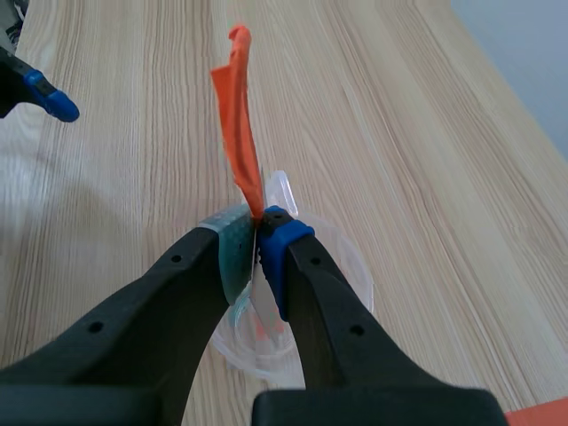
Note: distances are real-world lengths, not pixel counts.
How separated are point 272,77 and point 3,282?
0.318 m

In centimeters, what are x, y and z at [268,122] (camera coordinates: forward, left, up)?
(36.4, 2.2, 9.2)

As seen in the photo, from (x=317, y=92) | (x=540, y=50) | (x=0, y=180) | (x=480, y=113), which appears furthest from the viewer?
(x=540, y=50)

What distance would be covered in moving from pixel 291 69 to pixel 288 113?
74mm

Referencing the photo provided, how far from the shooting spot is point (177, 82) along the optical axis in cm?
37.1

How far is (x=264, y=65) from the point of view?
41.1 centimetres

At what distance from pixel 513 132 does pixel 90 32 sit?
518 mm

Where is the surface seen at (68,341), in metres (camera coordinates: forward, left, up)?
(0.060, 0.039, -0.023)

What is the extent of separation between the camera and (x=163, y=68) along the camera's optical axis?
0.377 metres

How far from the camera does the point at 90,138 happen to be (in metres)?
0.314

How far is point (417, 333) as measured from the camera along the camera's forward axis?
27.4cm

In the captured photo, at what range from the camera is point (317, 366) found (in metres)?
0.073

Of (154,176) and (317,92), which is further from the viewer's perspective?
(317,92)

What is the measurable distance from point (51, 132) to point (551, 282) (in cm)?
48.1

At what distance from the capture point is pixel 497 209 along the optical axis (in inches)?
14.06

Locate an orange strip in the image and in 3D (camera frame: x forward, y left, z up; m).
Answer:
(241,143), at (0.105, 0.014, 0.020)

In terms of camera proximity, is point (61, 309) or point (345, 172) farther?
point (345, 172)

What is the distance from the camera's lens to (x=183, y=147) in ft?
1.076
